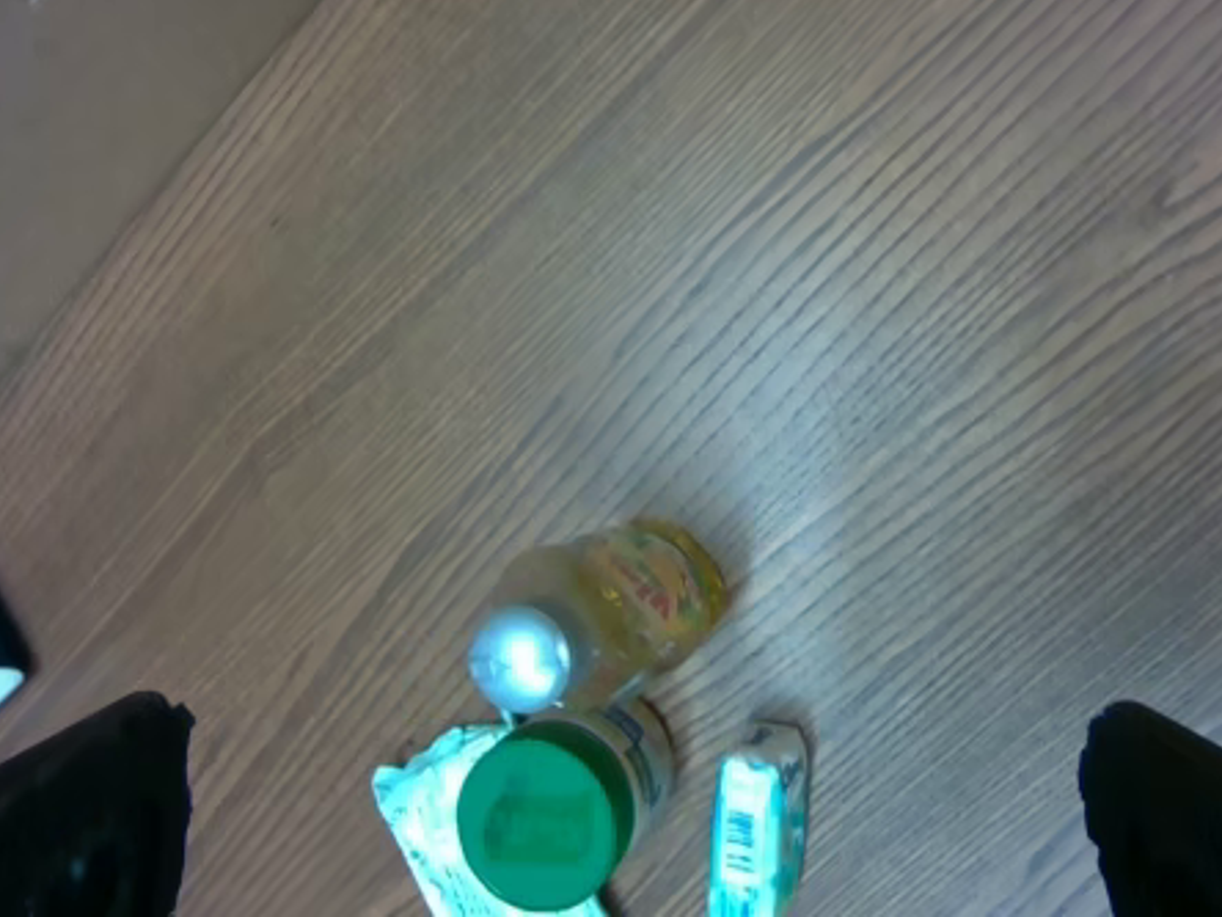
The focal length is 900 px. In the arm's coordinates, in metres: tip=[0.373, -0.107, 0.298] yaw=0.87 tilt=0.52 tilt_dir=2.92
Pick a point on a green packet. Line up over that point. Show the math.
Green packet: at (760, 788)
Going straight down, the gripper lands at: (838, 521)
Gap right in the image ≈ -0.026 m
Gap up in the image ≈ -0.100 m
Image right, in the arm's axes = (cos(yaw), sin(yaw)) = (cos(0.87), sin(0.87)) = (0.645, 0.764)
Image up, in the arm's axes = (-sin(yaw), cos(yaw)) = (-0.764, 0.645)
Move = gap right * image right + gap up * image up = -0.026 * (0.645, 0.764) + (-0.100) * (-0.764, 0.645) = (0.060, -0.084) m
New position = tip + move = (0.373, -0.107) + (0.060, -0.084) = (0.433, -0.191) m
Length of the move = sqrt(0.060^2 + (-0.084)^2) = 0.103 m
Lined up already (within 0.02 m)? 0.103 >= 0.02, so no
